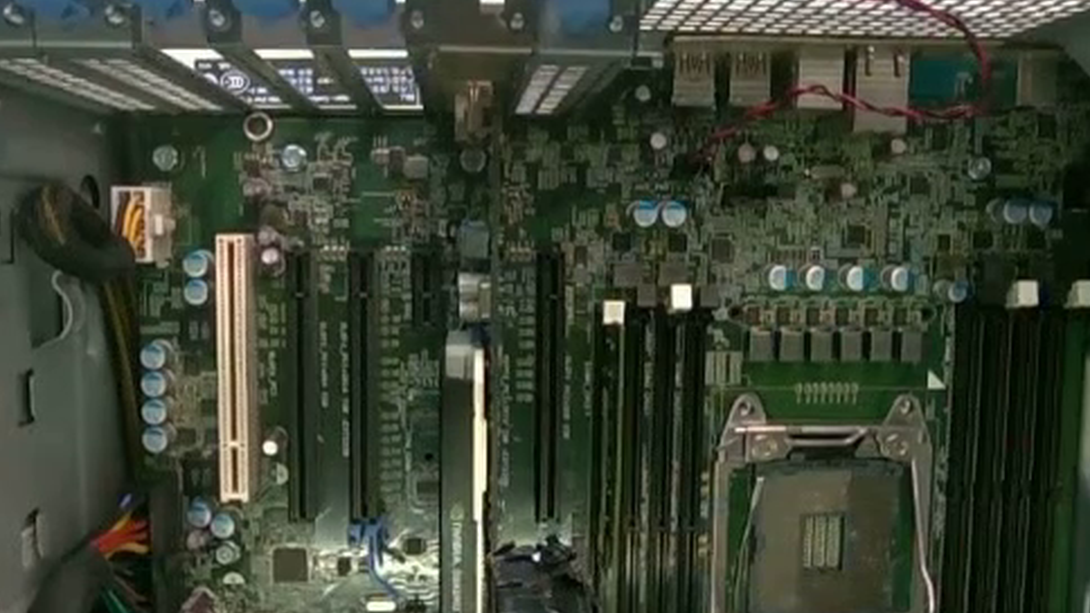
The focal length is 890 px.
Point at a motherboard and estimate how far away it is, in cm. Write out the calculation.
Location: (642, 334)
Opposite edges: (143, 382), (1071, 379)
Apparent span = sqrt((1071 - 143)^2 + (382 - 379)^2) = 928 px
Physical span: about 31.3 cm
Distance from the camera = focal length * physical span / apparent span = 890 * 31.3 / 928 = 30.0 cm
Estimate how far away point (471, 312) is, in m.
0.236
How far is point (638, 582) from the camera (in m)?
0.303
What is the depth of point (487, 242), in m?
0.230
